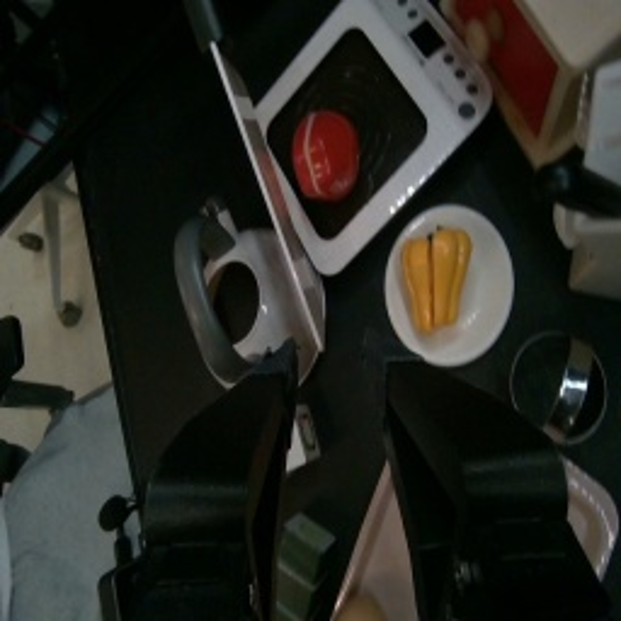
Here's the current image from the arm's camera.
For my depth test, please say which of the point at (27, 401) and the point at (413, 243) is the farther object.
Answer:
point at (27, 401)
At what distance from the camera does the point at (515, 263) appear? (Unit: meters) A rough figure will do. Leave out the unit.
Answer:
0.32
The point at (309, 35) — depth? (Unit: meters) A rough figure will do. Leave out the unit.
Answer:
0.43
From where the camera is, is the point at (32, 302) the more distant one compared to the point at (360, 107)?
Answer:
Yes
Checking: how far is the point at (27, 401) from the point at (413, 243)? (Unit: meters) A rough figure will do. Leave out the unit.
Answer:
0.87
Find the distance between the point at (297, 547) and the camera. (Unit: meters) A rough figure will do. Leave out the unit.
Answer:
0.33
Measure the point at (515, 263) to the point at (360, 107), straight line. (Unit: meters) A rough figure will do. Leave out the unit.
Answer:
0.18
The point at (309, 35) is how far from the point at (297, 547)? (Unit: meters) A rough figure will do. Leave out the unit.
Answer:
0.40
